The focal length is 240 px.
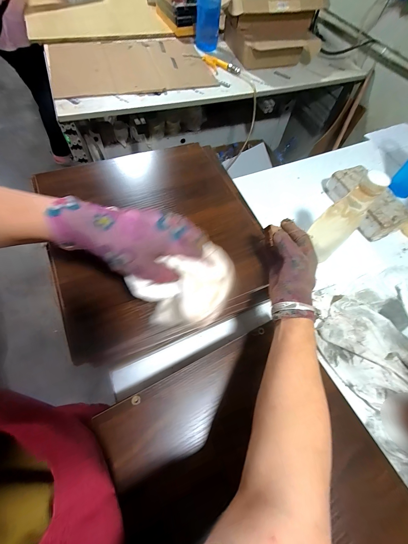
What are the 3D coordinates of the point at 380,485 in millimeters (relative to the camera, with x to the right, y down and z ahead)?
(241, 292, 324)

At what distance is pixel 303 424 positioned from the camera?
21.9 centimetres

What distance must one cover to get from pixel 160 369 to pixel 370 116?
4.957 feet

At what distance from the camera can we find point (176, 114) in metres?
1.317

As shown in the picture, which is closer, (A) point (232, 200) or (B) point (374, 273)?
(A) point (232, 200)

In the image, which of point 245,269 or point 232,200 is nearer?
point 245,269

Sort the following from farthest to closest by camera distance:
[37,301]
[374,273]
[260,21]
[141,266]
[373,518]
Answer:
[37,301] > [260,21] > [374,273] > [373,518] > [141,266]

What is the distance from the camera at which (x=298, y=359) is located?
265 millimetres

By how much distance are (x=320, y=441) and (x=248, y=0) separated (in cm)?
144.0

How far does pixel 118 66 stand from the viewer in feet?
3.738

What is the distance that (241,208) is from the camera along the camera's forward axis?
0.458m

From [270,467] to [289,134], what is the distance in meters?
1.879

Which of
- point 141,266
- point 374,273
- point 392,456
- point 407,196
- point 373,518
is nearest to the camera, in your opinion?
point 141,266

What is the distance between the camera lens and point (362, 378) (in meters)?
0.445

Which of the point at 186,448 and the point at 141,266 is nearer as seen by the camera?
the point at 141,266

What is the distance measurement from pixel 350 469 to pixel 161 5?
6.454 ft

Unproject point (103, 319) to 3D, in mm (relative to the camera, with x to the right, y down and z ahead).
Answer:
(-143, 67, 335)

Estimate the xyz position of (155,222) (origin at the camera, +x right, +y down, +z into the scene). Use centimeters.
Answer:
(-5.1, -5.3, 25.0)

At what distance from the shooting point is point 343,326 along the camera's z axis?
0.484 metres

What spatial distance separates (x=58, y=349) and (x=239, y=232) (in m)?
1.308

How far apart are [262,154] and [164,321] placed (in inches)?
53.22

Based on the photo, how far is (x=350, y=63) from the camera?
3.820 ft

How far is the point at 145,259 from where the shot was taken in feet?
0.800
